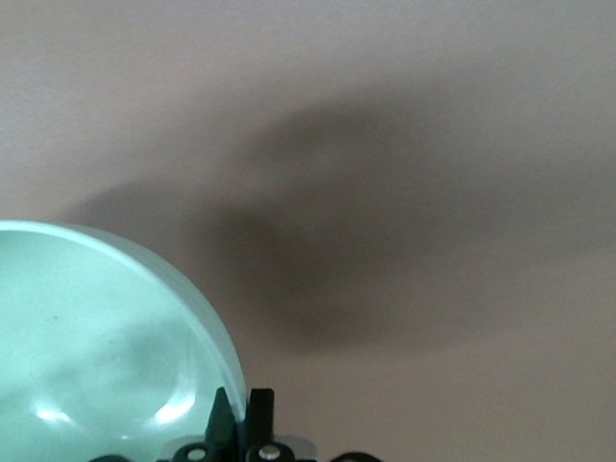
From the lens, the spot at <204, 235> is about 0.244 m away.
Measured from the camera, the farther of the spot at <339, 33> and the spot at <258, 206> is the spot at <258, 206>.
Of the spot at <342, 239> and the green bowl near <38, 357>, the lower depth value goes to the green bowl near <38, 357>.
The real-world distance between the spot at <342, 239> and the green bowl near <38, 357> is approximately 0.143 m.
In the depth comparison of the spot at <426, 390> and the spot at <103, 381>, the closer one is the spot at <103, 381>.
